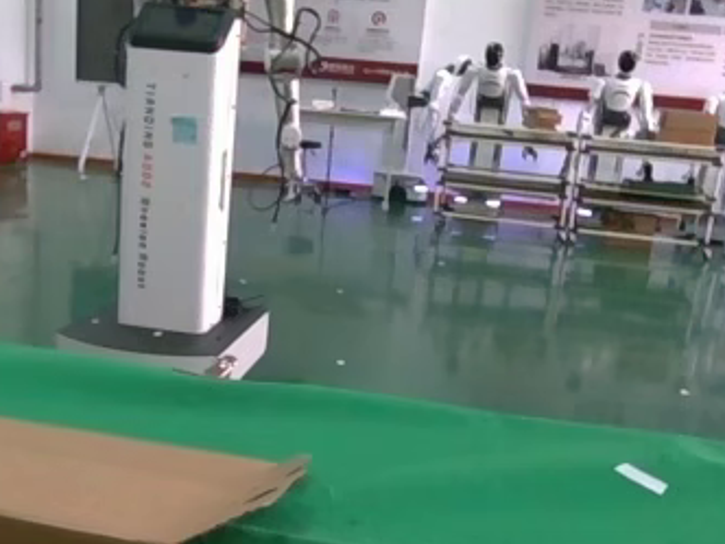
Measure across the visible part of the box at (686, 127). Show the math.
True size ≈ 36.7 cm
Edge pixels: (659, 124), (716, 131)
Apparent size = √((716 - 659)² + (131 - 124)²) = 57 px
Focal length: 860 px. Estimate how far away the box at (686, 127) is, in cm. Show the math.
Distance = focal length · true size / apparent size = 860 · 36.7 / 57 = 553.7 cm
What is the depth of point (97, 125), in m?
6.865
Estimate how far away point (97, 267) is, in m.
4.439
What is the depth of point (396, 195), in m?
6.422
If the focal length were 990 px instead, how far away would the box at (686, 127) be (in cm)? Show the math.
Distance = focal length · true size / apparent size = 990 · 36.7 / 57 = 637.4 cm
